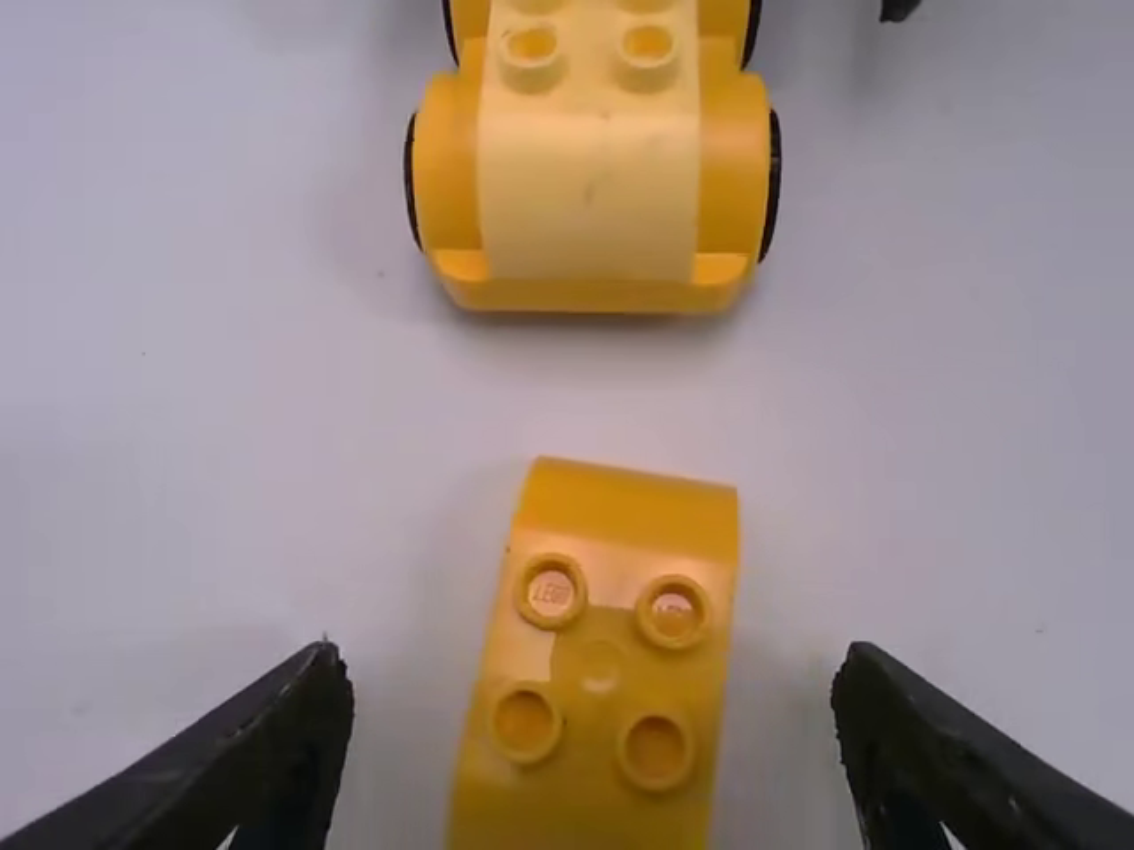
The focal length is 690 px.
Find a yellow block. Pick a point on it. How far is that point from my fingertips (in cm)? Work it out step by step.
Where the fingertips would meet: at (585, 682), depth ≈ 9.5 cm
Yellow block: at (592, 730), depth ≈ 8.3 cm
Forward = object depth - fingertip depth = 8.3 - 9.5 = -1.2 cm
Right of the fingertips ≈ 0.1 cm
Down from the fingertips ≈ 0.2 cm
Distance = √(forward² + right² + down²) = √((-1.2)² + 0.1² + 0.2²) = 1.2 cm
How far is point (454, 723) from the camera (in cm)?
10.6
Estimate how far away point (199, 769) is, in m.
0.062
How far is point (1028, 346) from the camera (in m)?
0.125
